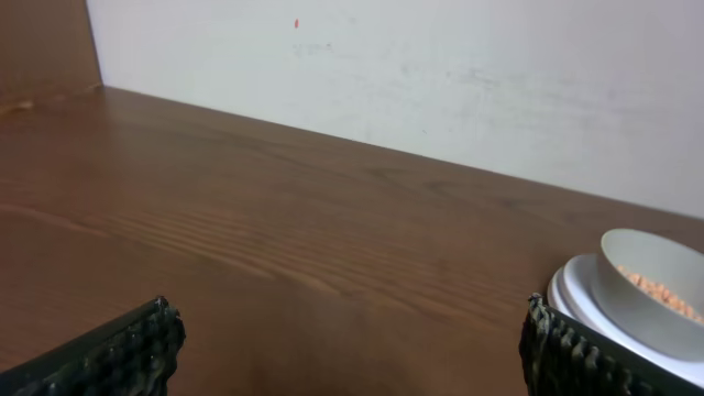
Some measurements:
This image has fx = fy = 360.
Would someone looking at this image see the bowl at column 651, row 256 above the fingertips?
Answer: yes
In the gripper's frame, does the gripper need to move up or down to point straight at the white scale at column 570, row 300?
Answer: down
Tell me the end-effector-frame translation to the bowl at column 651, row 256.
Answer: right by 11.1 inches, down by 4.9 inches, forward by 8.1 inches
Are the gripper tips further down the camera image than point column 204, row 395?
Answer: no
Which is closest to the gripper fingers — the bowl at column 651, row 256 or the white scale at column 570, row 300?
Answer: the white scale
